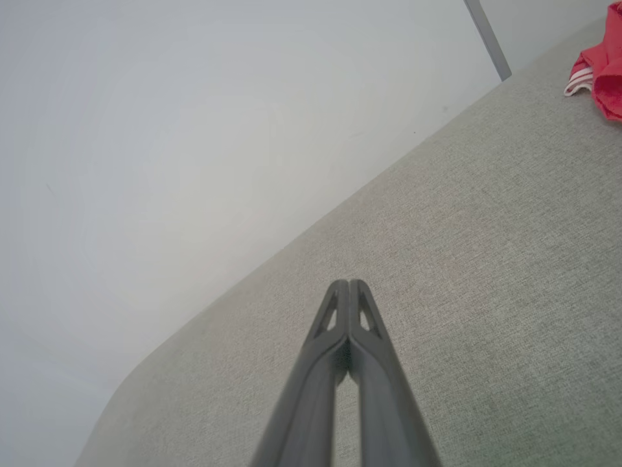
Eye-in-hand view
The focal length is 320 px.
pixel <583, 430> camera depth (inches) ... 4.4
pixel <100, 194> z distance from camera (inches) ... 26.2
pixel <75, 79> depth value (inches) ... 22.0
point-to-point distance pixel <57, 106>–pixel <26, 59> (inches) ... 2.9
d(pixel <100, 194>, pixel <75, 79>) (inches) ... 8.1
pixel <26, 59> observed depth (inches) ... 21.2
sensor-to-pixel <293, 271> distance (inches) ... 15.2
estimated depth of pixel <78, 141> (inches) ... 24.1
